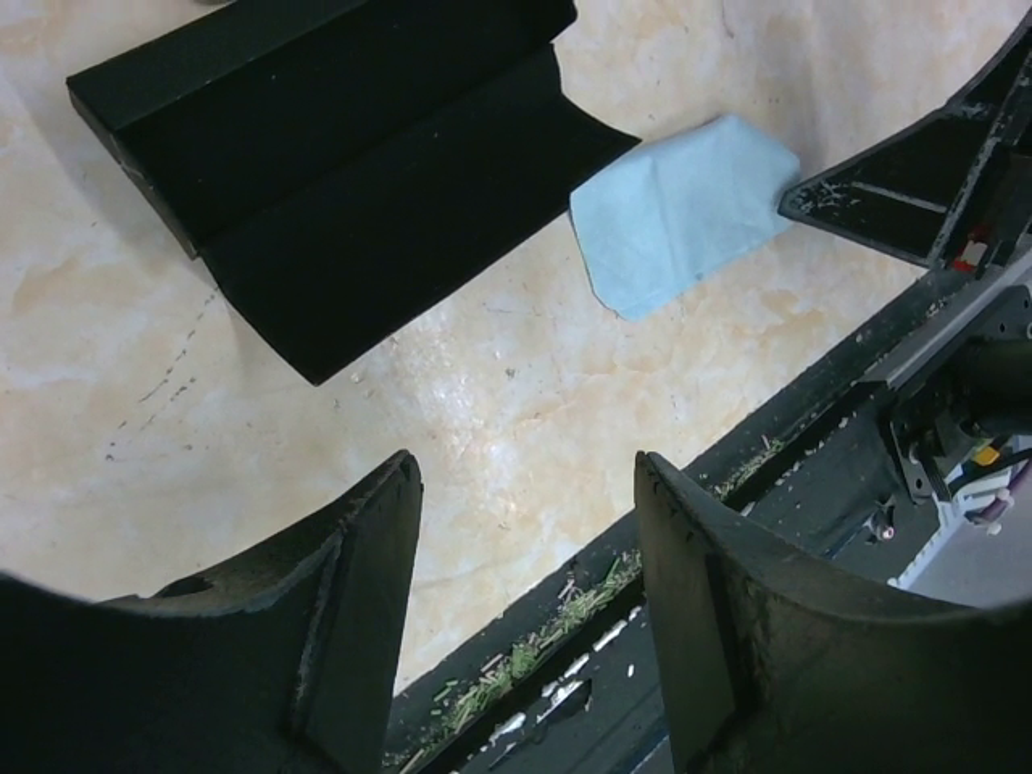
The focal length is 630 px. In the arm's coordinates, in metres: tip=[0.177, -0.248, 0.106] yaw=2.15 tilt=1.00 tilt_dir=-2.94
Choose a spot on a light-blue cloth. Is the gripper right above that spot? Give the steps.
Light-blue cloth: at (686, 202)
Going straight down, the gripper lands at: (402, 448)
Offset right in the image ≈ 0.139 m
Offset up in the image ≈ 0.111 m
Image right, in the arm's axes = (cos(yaw), sin(yaw)) = (cos(2.15), sin(2.15)) = (-0.547, 0.837)
Image up, in the arm's axes = (-sin(yaw), cos(yaw)) = (-0.837, -0.547)
Move = offset right × image right + offset up × image up = 0.139 × (-0.547, 0.837) + 0.111 × (-0.837, -0.547) = (-0.169, 0.056) m
Goal = tip + move = (0.177, -0.248) + (-0.169, 0.056) = (0.008, -0.192) m
Length of the move = √((-0.169)² + 0.056²) = 0.178 m
Lined up (within 0.02 m)? 0.178 ≥ 0.02, so no
